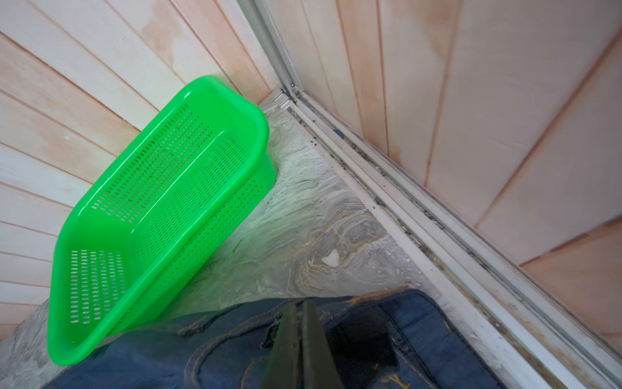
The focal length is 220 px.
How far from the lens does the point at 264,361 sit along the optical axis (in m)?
0.20

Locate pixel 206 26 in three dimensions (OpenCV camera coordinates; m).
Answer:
(-0.147, -0.254, 0.358)

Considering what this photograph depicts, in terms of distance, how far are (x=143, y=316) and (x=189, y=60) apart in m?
0.38

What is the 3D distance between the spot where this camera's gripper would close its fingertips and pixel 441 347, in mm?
163

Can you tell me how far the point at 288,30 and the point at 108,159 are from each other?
39.2 cm

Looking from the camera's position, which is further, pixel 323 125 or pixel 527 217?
pixel 323 125

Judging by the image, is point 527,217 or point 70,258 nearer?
point 527,217

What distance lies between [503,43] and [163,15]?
1.352 ft

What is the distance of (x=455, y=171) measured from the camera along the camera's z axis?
22.0cm

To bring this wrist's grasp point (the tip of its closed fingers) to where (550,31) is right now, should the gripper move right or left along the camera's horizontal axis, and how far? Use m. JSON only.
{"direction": "right", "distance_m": 0.119}

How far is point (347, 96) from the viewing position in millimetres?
324

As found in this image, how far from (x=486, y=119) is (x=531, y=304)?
0.612 ft

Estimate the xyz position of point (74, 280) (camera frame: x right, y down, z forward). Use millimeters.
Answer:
(-330, 125, 324)

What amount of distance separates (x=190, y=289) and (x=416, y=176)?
14.22 inches

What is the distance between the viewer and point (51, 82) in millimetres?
314

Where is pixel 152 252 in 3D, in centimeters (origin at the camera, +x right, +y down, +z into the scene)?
(-25.8, 10.3, 39.1)

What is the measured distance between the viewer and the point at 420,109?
0.680ft

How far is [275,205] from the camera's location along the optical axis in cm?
32.5

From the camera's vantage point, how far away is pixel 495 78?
0.13m

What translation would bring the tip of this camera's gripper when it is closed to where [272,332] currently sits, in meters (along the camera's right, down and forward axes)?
(-0.022, 0.079, 0.118)

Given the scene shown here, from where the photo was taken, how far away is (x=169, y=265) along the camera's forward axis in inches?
10.56

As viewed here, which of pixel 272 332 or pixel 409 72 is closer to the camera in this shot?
pixel 409 72

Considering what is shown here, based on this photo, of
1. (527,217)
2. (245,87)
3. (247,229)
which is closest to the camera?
(527,217)

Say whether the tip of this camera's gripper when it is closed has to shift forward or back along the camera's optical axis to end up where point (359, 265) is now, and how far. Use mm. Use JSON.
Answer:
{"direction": "forward", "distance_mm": 149}

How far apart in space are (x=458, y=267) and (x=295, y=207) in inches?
7.68

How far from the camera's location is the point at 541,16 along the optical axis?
10.0 cm

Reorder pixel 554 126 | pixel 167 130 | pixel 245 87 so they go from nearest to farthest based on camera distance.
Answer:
1. pixel 554 126
2. pixel 167 130
3. pixel 245 87
